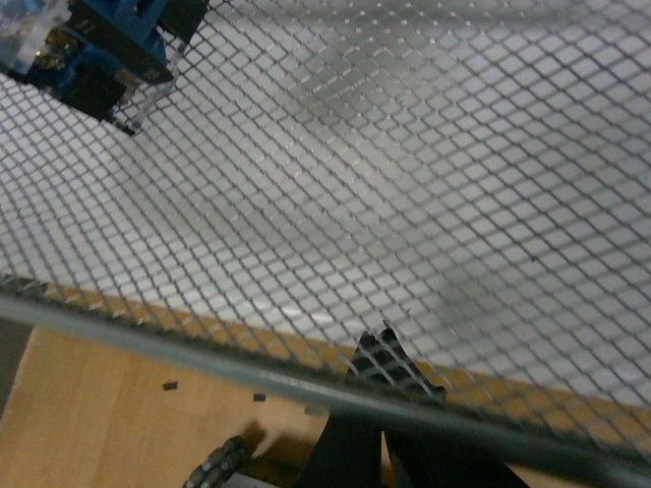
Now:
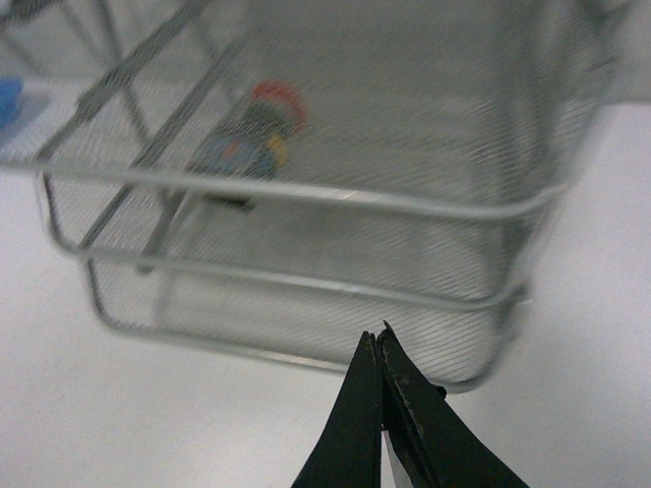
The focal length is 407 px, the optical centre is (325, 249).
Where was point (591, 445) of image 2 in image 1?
out of view
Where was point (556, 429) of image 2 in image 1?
out of view
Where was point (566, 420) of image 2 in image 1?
out of view
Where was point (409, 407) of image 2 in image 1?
on the gripper
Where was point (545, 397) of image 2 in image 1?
out of view
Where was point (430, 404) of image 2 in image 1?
on the gripper
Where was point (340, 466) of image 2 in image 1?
on the gripper
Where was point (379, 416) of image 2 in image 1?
on the gripper
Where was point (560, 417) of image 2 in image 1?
out of view
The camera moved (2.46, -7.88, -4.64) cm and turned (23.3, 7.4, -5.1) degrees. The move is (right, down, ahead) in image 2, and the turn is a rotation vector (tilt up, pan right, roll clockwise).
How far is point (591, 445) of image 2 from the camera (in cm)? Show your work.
In image 1: out of view, so can't triangulate
Depth by eye ≈ 21.3 cm
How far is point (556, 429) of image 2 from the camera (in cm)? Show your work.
In image 1: out of view, so can't triangulate
Depth by eye ≈ 21.8 cm
